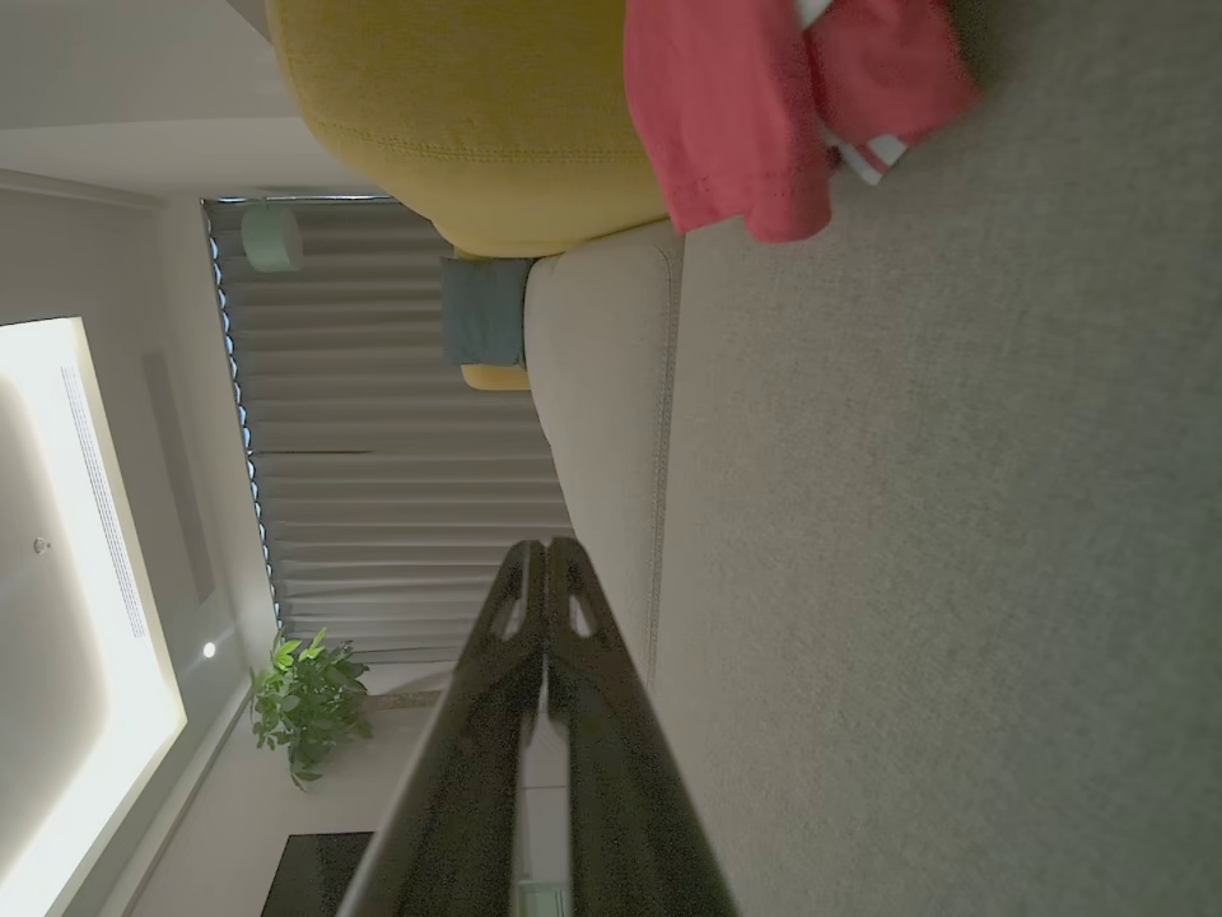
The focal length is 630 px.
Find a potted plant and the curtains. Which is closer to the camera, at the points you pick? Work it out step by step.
Potted plant: pixel (303, 699), depth ≈ 352.0 cm
Curtains: pixel (386, 419), depth ≈ 388.0 cm
Depths: 352.0 < 388.0
Answer: potted plant
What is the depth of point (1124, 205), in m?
0.111
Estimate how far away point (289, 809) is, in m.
3.175
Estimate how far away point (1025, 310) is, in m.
0.133
